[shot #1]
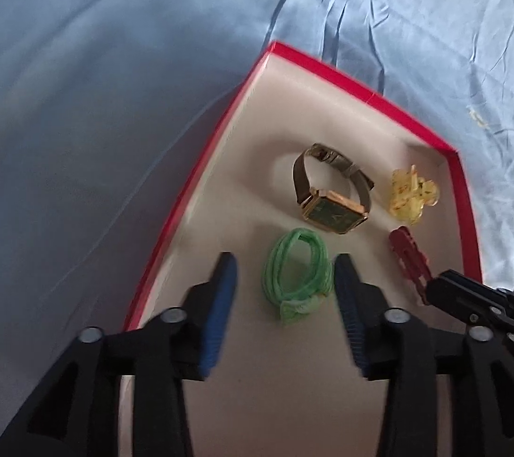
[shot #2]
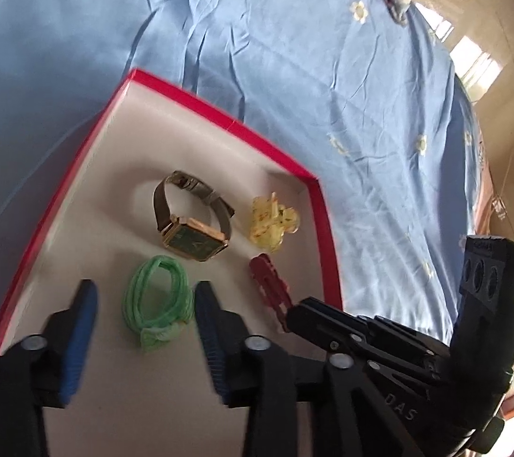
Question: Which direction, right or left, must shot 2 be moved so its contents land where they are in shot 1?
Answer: right

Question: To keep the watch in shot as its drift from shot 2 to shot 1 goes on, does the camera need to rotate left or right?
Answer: right

